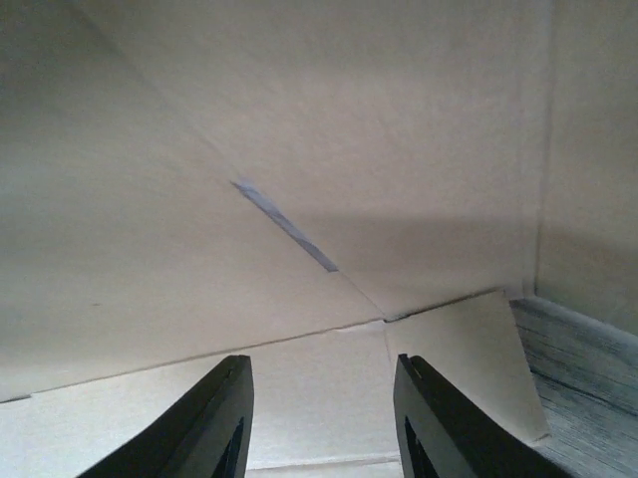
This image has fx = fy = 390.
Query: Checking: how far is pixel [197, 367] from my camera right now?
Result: about 8.8 inches
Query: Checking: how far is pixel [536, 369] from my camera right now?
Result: about 6.2 inches
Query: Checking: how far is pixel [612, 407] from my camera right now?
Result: about 5.7 inches
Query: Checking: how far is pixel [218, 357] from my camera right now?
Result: about 8.6 inches
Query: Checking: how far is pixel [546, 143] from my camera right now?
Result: about 3.0 inches
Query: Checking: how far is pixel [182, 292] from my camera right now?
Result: about 5.5 inches
